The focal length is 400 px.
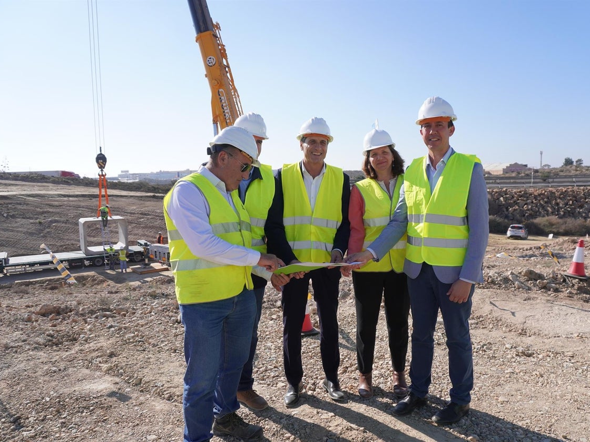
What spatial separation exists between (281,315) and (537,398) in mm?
3392

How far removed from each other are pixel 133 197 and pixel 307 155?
1377 inches

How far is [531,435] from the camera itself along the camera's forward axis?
9.51 ft

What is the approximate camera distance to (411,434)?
2.92 m

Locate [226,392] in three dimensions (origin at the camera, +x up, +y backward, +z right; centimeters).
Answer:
(-132, -305, -53)

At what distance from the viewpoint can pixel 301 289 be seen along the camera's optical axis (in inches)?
135

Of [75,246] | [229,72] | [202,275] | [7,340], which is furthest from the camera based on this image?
[75,246]

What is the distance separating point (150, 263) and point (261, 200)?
14188 millimetres

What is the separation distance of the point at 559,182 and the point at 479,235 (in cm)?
3794

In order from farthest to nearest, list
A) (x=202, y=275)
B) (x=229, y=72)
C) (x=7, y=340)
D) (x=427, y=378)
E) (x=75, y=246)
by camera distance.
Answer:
(x=75, y=246) → (x=229, y=72) → (x=7, y=340) → (x=427, y=378) → (x=202, y=275)

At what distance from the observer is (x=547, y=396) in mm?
3402

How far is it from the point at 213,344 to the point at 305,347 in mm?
2258

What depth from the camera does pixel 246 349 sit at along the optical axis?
10.0 ft

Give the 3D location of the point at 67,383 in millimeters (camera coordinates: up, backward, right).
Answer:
(-1589, -3911, -2214)

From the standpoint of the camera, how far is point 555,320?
5.32 metres

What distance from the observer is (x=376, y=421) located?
310 cm

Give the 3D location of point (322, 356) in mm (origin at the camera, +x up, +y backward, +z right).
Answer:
(-1234, -3603, 247)

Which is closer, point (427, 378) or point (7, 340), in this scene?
point (427, 378)

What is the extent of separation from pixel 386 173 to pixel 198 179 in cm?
177

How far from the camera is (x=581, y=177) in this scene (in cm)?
3869

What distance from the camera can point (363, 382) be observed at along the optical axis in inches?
141

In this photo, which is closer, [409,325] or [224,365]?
[224,365]

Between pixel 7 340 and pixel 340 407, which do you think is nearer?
pixel 340 407
